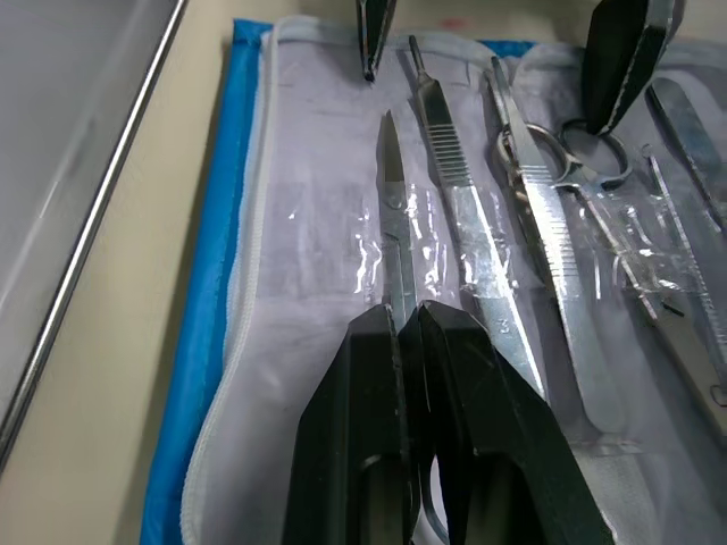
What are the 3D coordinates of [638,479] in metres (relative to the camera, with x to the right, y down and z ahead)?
(0.059, 0.045, 0.095)

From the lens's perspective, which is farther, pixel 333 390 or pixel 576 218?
pixel 576 218

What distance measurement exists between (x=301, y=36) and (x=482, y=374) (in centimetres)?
12.9

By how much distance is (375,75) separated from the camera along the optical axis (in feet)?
0.476

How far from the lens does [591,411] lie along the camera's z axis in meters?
0.099

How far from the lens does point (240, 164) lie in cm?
12.3

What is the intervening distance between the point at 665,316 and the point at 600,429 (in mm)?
37

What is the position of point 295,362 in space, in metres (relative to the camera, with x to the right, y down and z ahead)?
(-0.015, 0.020, 0.099)

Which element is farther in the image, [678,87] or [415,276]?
[678,87]

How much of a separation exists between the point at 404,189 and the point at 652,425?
8.4cm

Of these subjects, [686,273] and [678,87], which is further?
[678,87]

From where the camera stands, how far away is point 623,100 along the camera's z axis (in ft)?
0.444

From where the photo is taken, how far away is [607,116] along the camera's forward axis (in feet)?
0.455

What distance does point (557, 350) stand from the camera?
0.108m

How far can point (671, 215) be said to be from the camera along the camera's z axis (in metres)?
0.132

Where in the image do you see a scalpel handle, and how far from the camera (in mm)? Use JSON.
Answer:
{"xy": [466, 250], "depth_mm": 118}

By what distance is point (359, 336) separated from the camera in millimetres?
76

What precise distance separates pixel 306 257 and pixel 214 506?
58 mm
